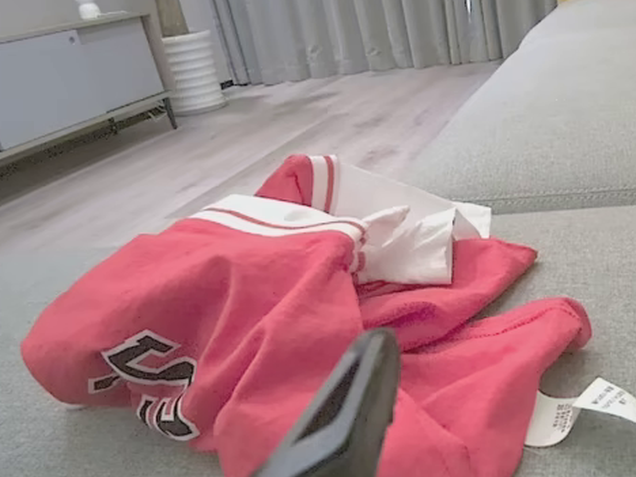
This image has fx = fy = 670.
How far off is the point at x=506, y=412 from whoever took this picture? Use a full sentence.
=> In camera coordinates, the point at x=506, y=412 has a depth of 23.4 centimetres.
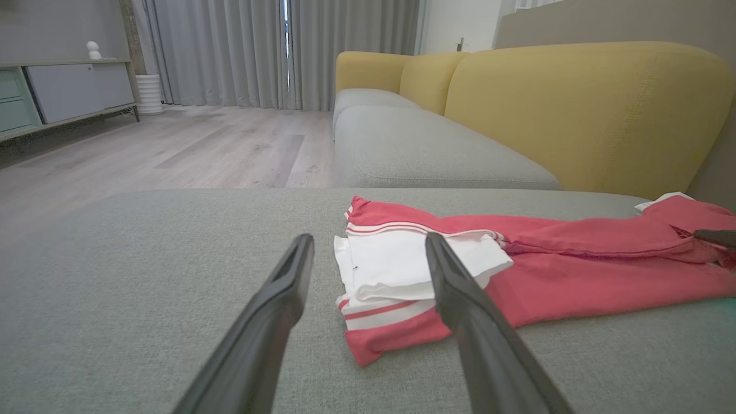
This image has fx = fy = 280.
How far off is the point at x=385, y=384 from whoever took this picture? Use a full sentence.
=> In camera coordinates, the point at x=385, y=384 has a depth of 17.5 centimetres.
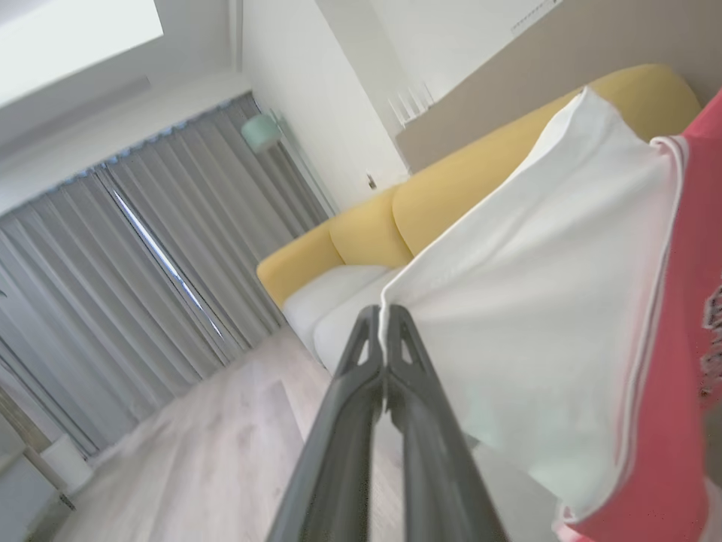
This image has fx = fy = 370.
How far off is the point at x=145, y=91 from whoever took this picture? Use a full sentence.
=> In camera coordinates, the point at x=145, y=91 has a depth of 310.2 centimetres.
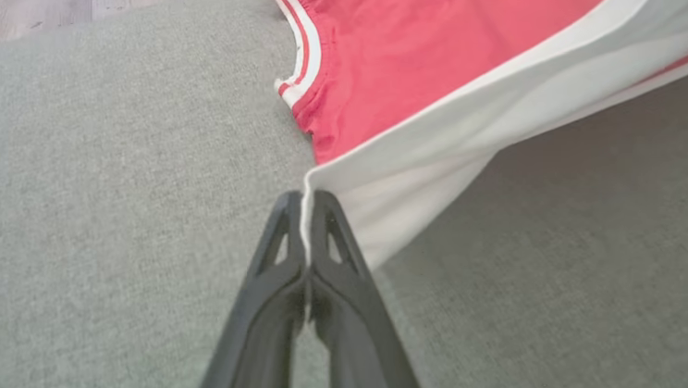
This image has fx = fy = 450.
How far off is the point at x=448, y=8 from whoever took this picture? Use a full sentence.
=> In camera coordinates, the point at x=448, y=8 has a depth of 26.6 centimetres.
